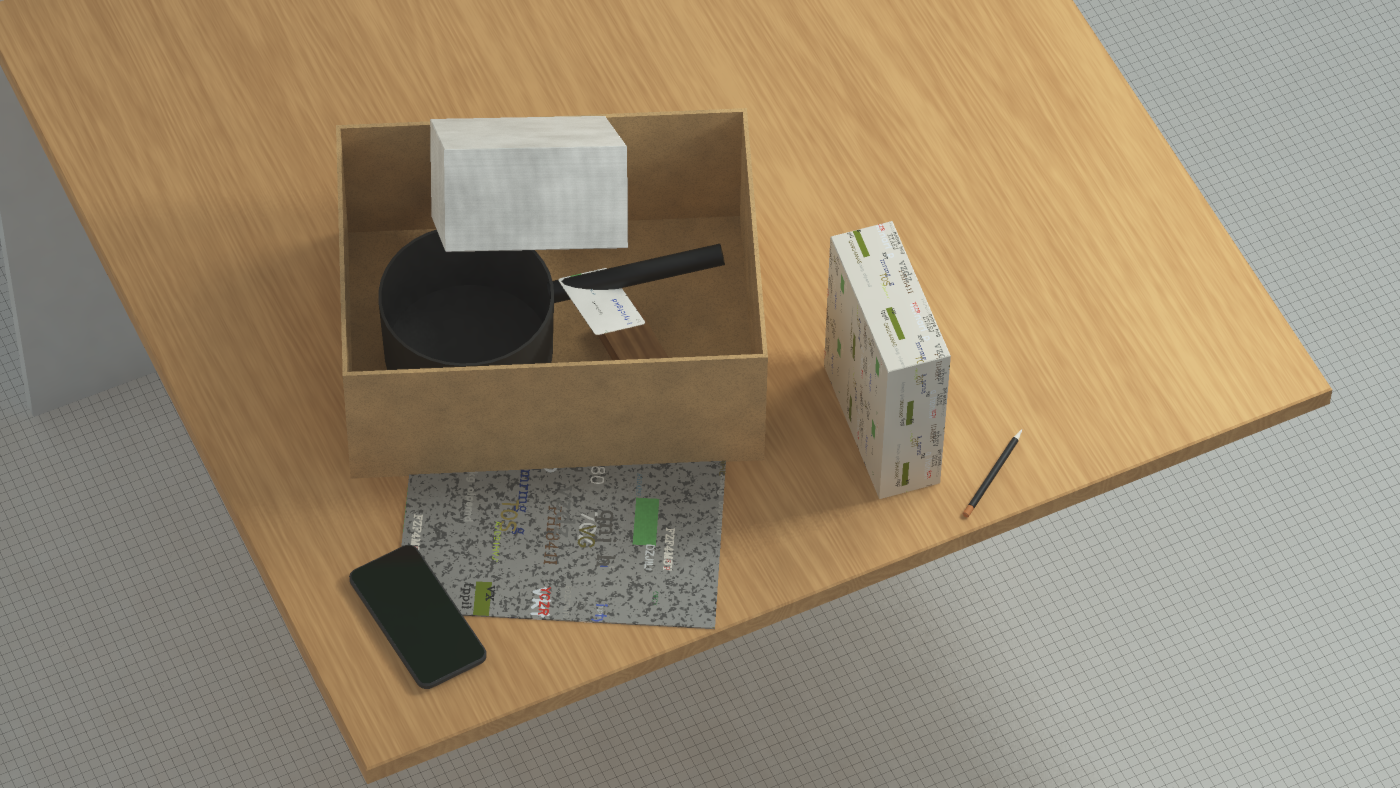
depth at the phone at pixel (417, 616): 4.98 m
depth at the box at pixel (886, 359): 4.91 m
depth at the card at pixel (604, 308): 5.08 m
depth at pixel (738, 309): 5.20 m
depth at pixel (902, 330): 4.93 m
